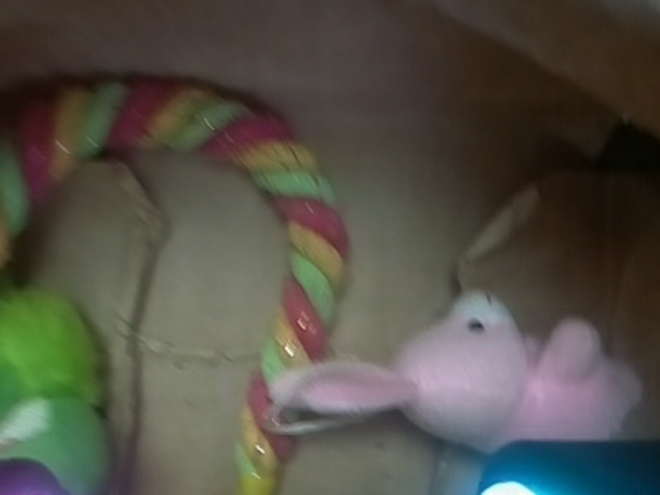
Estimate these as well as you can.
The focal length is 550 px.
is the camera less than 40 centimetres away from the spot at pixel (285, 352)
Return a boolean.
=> true
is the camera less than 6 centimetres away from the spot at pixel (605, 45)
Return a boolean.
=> false
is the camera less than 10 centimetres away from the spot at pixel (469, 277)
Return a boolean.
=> false
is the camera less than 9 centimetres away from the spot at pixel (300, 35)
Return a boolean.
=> false
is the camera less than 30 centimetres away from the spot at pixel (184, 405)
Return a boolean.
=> true
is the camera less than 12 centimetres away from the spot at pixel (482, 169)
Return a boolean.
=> false
